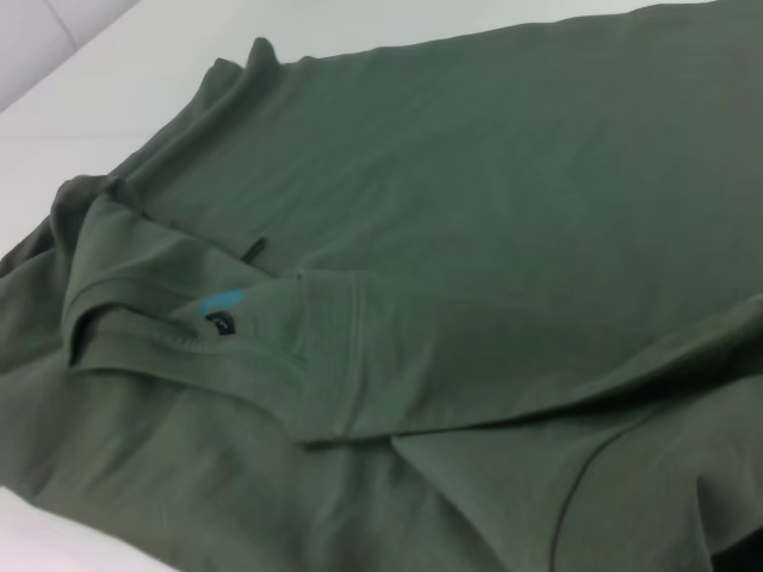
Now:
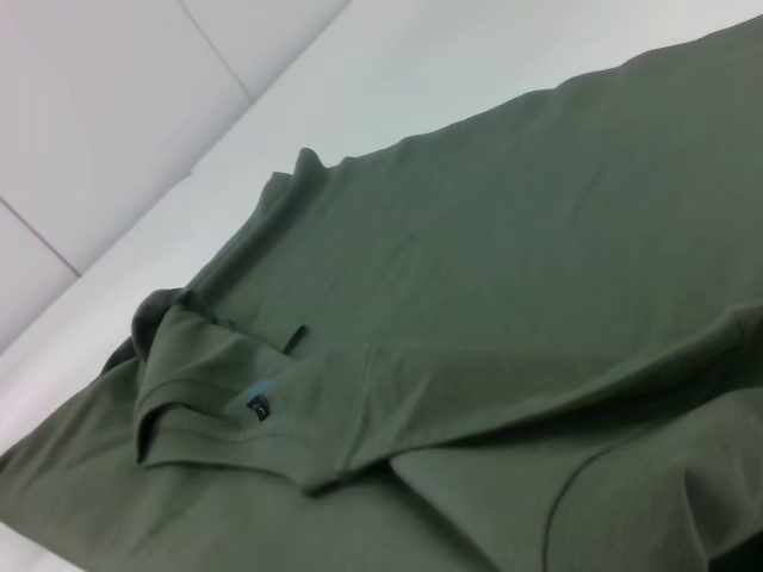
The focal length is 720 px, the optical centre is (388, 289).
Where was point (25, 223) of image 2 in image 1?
out of view
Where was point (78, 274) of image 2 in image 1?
out of view
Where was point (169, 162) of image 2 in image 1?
out of view
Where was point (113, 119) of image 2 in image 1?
out of view
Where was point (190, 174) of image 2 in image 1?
out of view
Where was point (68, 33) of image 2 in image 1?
out of view
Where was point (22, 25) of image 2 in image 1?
out of view
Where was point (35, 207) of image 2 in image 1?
out of view
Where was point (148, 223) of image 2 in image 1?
out of view
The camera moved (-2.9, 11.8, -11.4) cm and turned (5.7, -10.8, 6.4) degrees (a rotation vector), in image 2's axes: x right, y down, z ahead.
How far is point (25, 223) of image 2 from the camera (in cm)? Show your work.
Match in image 1: out of view, so can't triangulate
Depth ≈ 91.5 cm
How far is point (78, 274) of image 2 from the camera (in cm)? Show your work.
Match in image 1: out of view, so can't triangulate
Depth ≈ 95.3 cm
